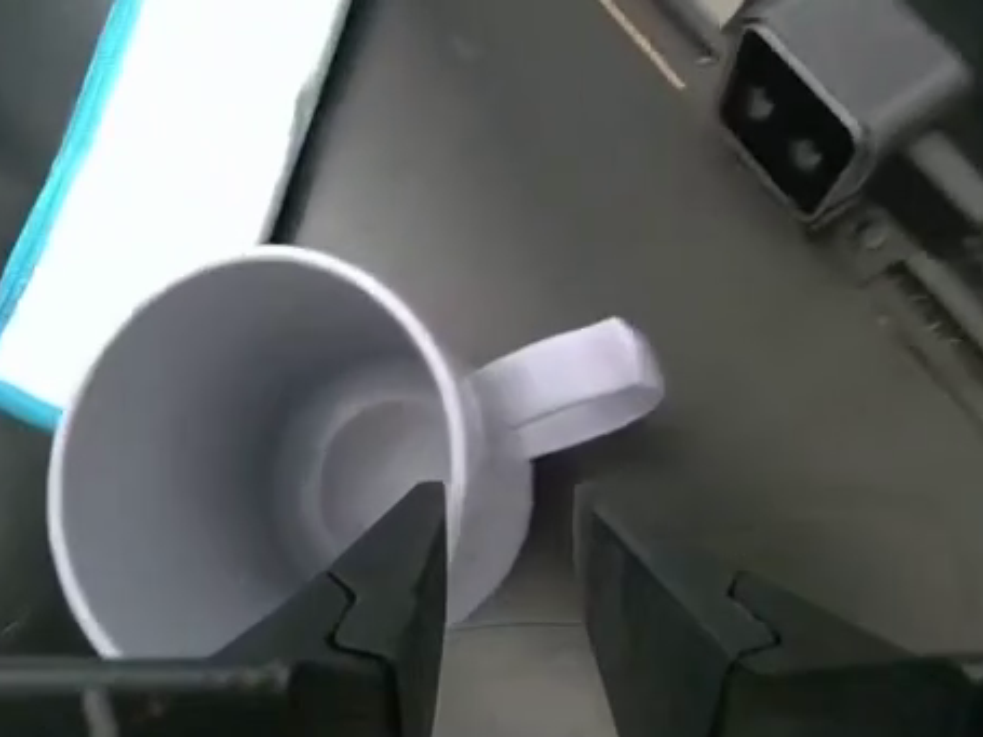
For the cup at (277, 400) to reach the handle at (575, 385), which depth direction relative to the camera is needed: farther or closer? closer
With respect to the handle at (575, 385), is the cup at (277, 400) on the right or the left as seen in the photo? left
